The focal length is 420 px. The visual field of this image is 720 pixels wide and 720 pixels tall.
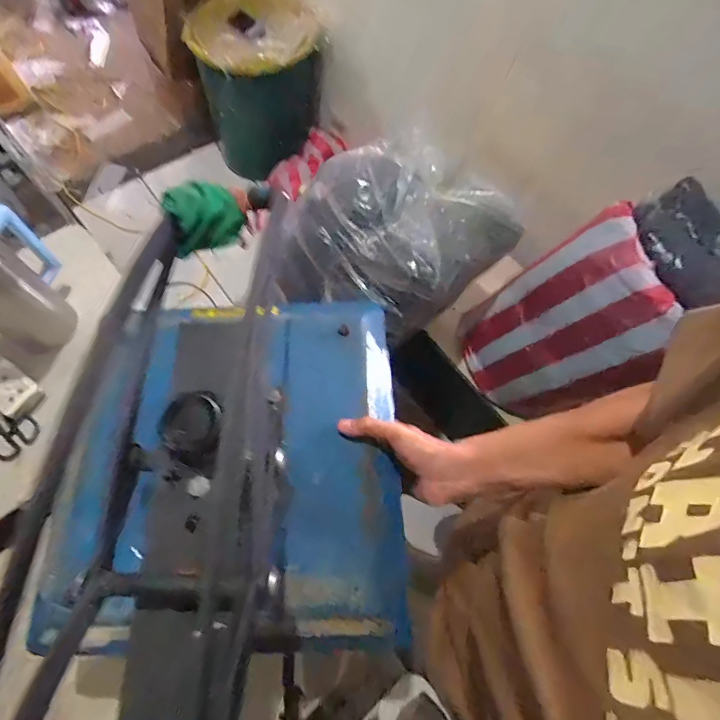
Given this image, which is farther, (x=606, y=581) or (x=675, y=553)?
(x=606, y=581)

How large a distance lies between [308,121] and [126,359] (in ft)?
4.916

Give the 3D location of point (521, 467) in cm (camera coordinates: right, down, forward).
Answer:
(15.8, 10.5, 43.9)

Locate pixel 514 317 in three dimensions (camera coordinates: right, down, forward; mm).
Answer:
(336, -98, 957)

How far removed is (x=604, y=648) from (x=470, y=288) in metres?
0.861

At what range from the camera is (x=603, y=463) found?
41.4cm

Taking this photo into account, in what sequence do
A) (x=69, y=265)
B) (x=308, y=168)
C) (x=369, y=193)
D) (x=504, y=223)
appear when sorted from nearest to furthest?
(x=69, y=265)
(x=369, y=193)
(x=504, y=223)
(x=308, y=168)

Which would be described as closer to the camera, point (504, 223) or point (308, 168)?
point (504, 223)

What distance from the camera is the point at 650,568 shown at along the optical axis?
0.775 ft

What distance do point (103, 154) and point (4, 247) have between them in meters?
1.767

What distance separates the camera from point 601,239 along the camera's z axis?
0.825 meters

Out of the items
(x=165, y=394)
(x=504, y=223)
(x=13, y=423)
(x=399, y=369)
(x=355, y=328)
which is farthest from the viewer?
(x=399, y=369)

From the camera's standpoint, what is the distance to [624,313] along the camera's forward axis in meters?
0.798

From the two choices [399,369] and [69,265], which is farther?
[399,369]

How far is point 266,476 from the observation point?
439 millimetres

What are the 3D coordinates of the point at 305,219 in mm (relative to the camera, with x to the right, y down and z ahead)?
(-124, -308, 890)

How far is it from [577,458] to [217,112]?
179.0cm

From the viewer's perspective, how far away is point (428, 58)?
4.209 feet

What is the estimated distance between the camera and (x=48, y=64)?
1789 mm

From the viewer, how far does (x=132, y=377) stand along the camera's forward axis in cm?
42.6

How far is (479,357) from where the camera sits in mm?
1058

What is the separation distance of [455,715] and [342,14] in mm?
1733

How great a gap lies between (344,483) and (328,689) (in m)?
0.282
